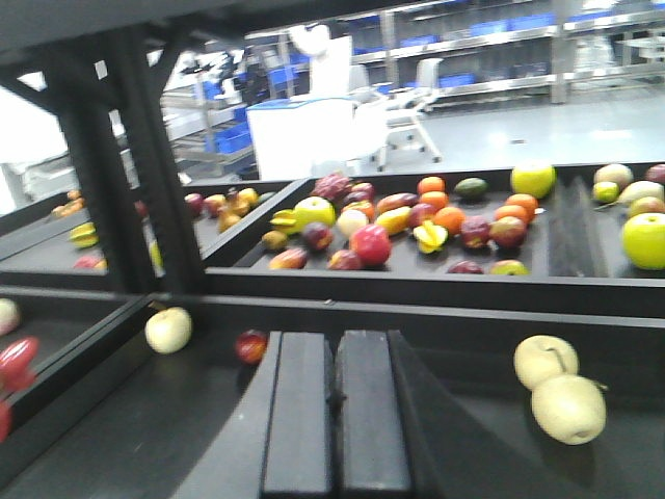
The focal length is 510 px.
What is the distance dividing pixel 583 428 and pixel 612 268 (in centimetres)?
50.1

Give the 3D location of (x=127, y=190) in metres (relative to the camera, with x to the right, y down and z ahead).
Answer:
(-0.418, -0.087, 1.069)

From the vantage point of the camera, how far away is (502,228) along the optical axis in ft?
3.704

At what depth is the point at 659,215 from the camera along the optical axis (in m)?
0.974

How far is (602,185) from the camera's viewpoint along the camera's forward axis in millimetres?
1313

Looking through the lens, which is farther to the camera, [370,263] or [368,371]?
[370,263]

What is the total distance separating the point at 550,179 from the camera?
1.379 m

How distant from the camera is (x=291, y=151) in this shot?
3.331 m

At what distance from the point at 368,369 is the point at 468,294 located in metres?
0.858

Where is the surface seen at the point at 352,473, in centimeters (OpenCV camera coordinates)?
(0.3, 3.7, 7.9)

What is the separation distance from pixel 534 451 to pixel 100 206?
879 millimetres

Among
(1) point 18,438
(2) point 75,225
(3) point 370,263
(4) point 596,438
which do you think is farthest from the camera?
(2) point 75,225

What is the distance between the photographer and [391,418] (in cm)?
9.1

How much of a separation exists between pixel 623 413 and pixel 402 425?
2.357 feet

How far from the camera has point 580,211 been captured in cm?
120.0

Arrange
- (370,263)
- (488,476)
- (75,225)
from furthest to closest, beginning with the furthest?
(75,225), (370,263), (488,476)

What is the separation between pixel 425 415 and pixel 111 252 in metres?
1.101

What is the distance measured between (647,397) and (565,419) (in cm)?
16.6

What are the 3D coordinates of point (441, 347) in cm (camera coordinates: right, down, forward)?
(18.5, 19.2, 85.8)

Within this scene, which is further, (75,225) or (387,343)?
(75,225)

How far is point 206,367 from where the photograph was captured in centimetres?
92.5

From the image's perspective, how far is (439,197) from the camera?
4.574 feet

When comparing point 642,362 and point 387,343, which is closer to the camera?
point 387,343
